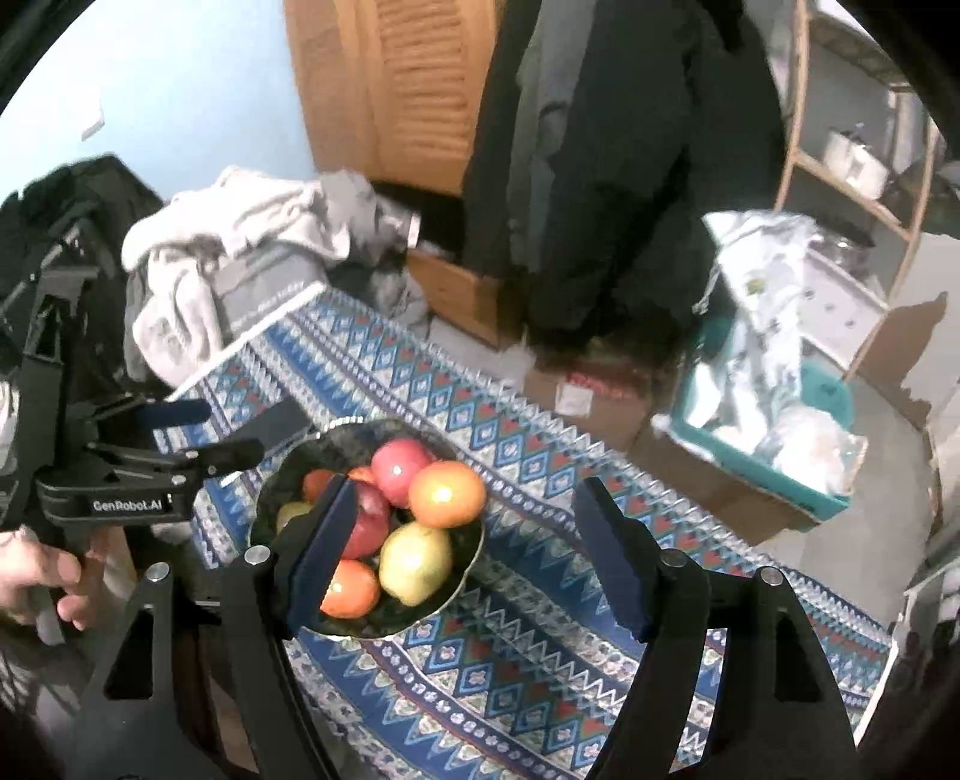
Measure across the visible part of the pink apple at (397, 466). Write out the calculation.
Actual size ≈ 6.1 cm
Opposite edges: (383, 493), (413, 439)
Size in the image = √((413 - 383)² + (493 - 439)²) = 62 px
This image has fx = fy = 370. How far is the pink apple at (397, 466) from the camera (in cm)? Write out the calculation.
Distance = focal length × actual size / size in the image = 370 × 6.1 / 62 = 36.4 cm
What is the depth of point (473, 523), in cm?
32.3
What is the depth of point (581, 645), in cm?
26.9
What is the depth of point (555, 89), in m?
0.378
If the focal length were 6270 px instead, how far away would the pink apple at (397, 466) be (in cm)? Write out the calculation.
Distance = focal length × actual size / size in the image = 6270 × 6.1 / 62 = 616.9 cm
